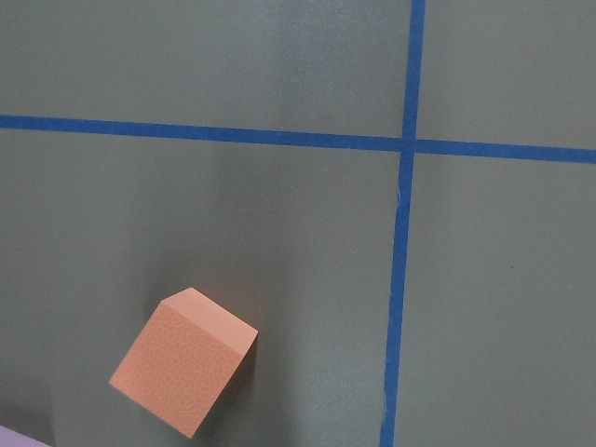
1. What's the camera depth reading for the spot at column 234, row 324 in millimeters? A rough figure will do. Leave out the unit.
298
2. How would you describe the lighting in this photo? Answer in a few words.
Dim, with soft shadows
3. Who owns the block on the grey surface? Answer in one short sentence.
I can't tell who owns it from the photo.
4. Which is the more distant of the orange block located at column 182, row 372 and the spot at column 40, row 345?
spot at column 40, row 345
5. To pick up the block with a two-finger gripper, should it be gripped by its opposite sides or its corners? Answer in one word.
Sides
6. Estimate depth: the spot at column 510, row 358. In millimeters, please. A rough figure will do. Leave out the unit.
315
